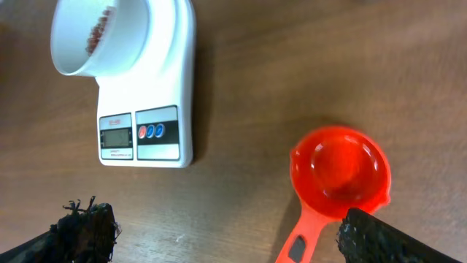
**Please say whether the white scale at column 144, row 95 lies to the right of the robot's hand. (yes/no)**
No

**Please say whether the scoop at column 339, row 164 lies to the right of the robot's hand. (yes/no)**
Yes

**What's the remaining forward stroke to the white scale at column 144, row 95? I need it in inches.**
7.2in ahead.

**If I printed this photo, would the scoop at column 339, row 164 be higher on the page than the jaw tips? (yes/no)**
Yes.

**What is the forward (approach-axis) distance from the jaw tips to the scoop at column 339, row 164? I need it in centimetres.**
Looks like 6.8cm.

